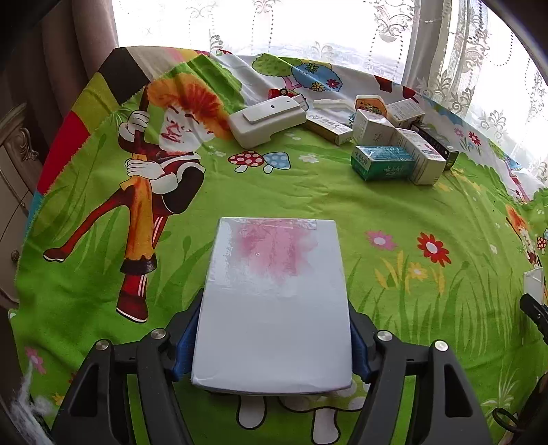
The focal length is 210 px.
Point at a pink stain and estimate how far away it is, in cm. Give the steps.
Pixel: (274, 248)
Edges: (233, 248), (311, 250)
Size in the image = √((311 - 233)² + (250 - 248)²) = 78 px
Real size ≈ 3.8 cm
Depth = focal length × real size / size in the image = 210 × 3.8 / 78 = 10.2 cm
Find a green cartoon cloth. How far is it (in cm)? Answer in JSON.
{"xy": [436, 262], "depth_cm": 13.8}
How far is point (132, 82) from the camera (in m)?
0.134
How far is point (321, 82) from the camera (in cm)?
30.8
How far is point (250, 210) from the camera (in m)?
0.166
